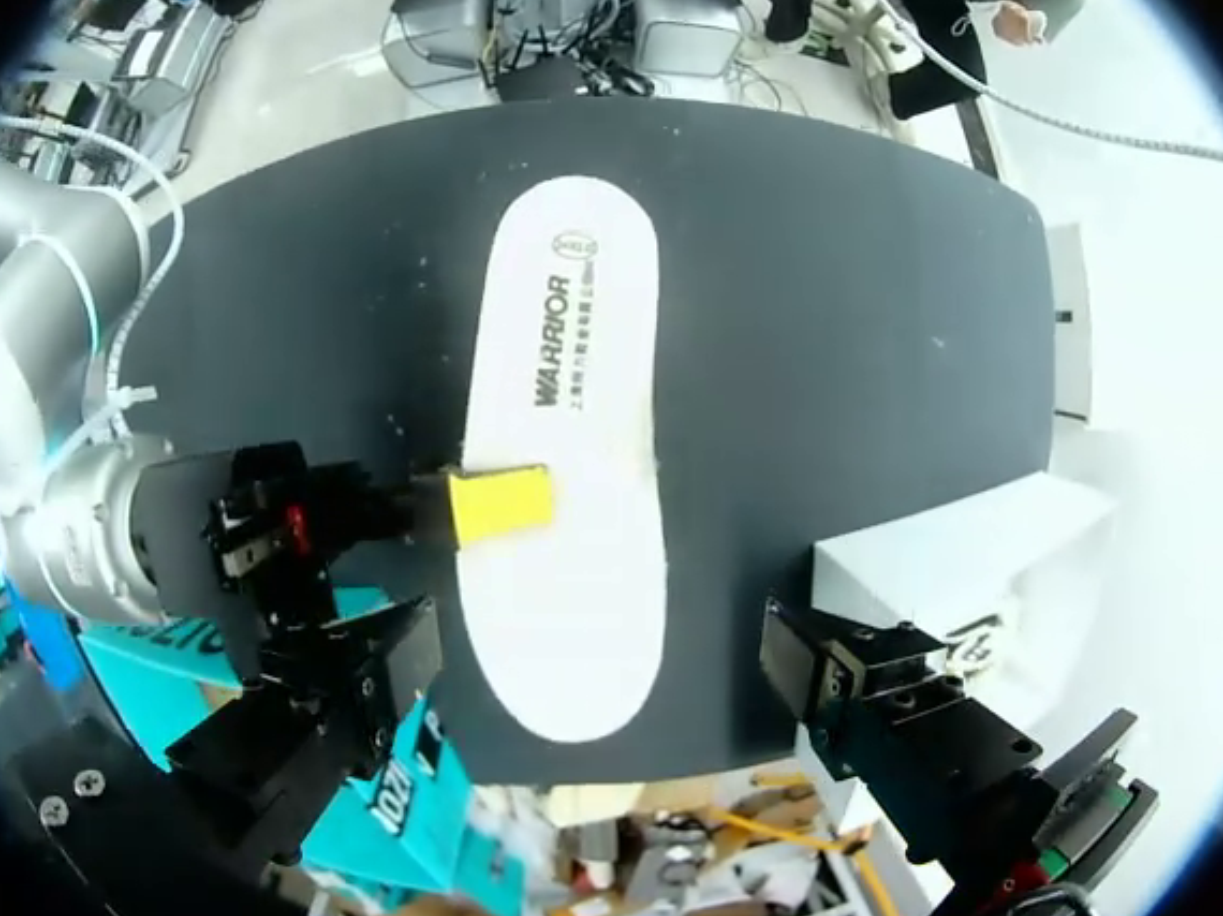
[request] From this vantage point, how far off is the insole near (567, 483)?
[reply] 17.0 centimeters
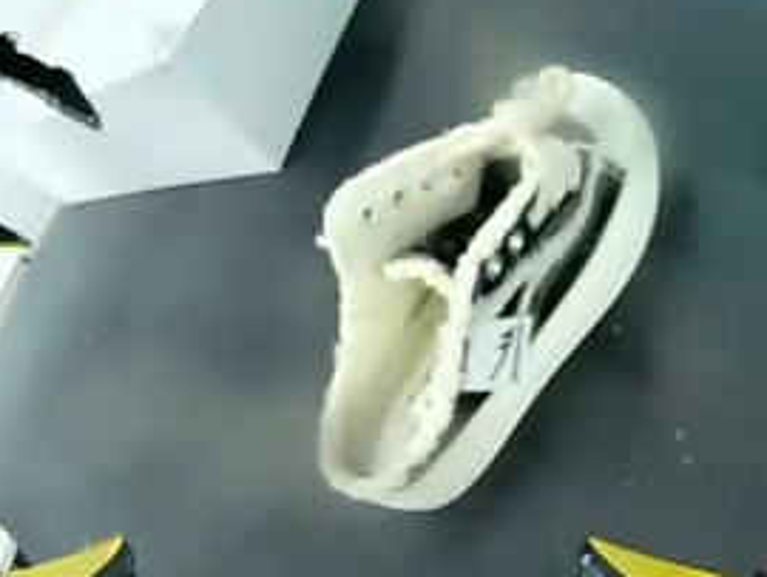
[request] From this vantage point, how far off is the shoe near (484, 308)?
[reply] 24.8 centimeters
